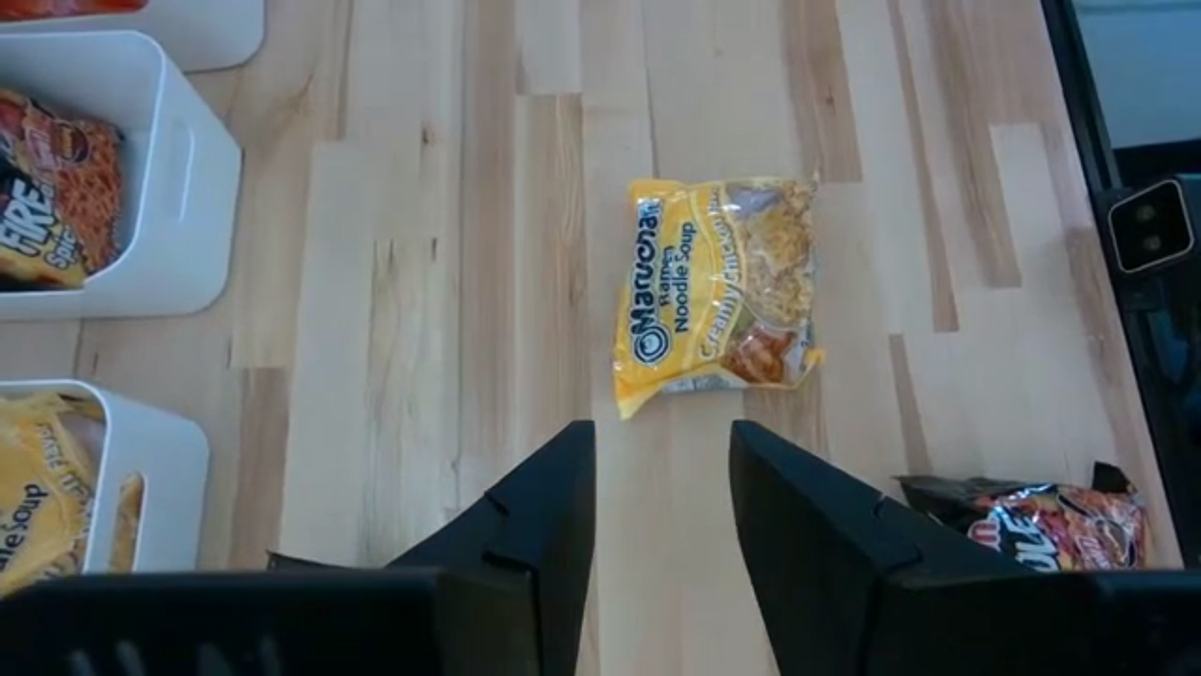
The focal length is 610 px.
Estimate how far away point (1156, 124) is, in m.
0.39
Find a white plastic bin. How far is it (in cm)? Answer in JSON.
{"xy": [102, 74], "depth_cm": 33.7}
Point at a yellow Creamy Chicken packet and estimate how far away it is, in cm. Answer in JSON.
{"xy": [715, 310], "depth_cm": 31.9}
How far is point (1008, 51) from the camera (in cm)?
40.8
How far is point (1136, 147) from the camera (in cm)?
38.5
